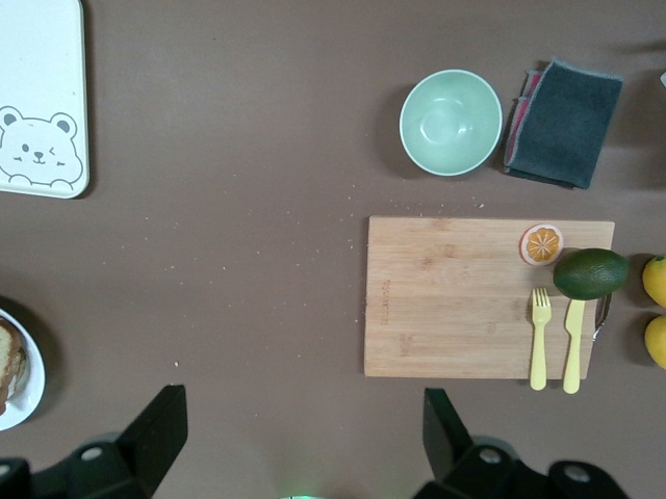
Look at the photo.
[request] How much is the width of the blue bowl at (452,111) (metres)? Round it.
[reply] 0.12 m
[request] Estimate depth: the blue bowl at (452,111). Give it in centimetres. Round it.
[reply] 50 cm
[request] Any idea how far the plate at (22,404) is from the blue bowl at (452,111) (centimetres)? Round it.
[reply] 74 cm
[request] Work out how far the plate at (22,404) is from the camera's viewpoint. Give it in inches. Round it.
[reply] 24 in
